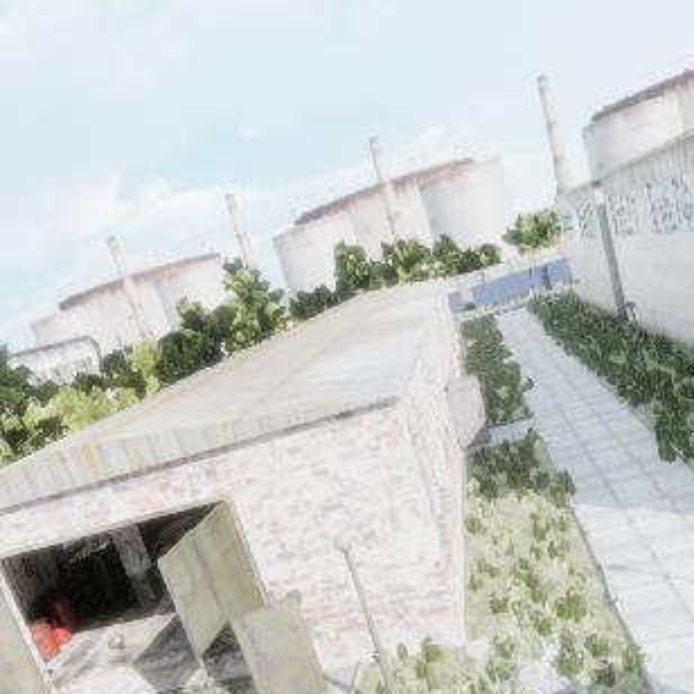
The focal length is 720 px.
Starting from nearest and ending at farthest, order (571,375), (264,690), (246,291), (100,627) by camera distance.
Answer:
(264,690) < (100,627) < (571,375) < (246,291)

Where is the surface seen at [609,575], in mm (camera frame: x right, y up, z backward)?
(5271, -4646, -14049)

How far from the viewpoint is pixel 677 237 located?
96.7 ft

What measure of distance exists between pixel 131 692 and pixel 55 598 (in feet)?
21.1

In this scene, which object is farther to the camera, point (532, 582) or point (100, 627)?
point (100, 627)

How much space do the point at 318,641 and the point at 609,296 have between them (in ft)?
123

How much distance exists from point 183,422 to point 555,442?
14608 mm

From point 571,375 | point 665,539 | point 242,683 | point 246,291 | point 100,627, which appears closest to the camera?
point 242,683

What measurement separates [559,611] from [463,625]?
1.84 metres

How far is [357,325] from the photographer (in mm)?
28515

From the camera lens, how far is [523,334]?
2009 inches

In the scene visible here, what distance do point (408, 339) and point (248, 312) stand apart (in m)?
45.5

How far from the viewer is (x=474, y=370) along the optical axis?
40074 mm

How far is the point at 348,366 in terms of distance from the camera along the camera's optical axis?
17.1 metres

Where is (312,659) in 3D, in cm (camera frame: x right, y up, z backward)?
(-64, -569, -1228)

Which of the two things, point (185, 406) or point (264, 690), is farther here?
point (185, 406)

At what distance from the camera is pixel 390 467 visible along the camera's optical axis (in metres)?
12.7

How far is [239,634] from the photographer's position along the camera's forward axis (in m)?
12.0

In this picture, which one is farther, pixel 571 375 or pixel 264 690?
pixel 571 375

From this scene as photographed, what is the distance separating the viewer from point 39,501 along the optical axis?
13.8m

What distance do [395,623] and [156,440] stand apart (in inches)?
223

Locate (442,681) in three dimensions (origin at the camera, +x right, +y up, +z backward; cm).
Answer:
(170, -594, -1195)

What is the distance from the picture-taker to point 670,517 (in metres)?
15.9
